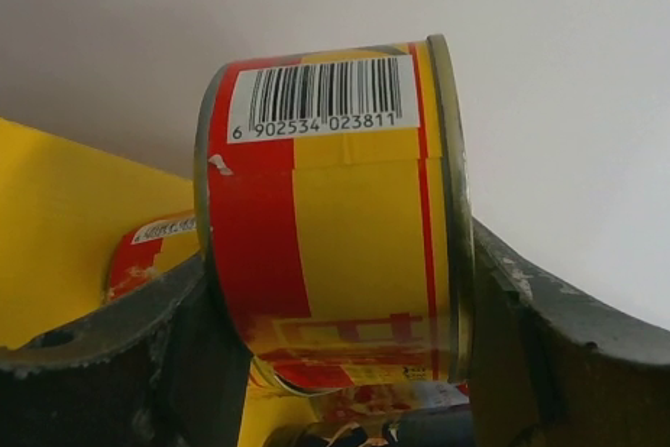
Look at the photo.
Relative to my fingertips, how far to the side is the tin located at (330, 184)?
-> Left: 4 millimeters
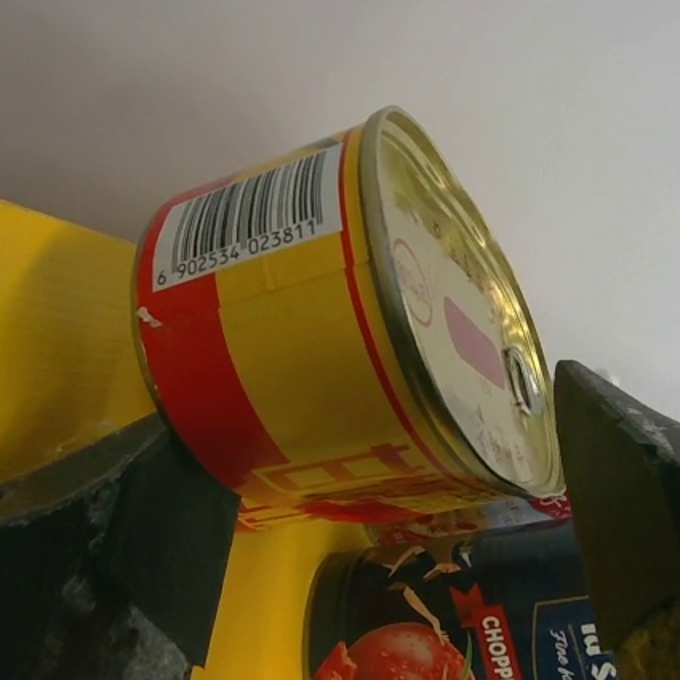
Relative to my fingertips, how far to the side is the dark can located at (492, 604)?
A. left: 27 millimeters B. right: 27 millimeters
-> B.
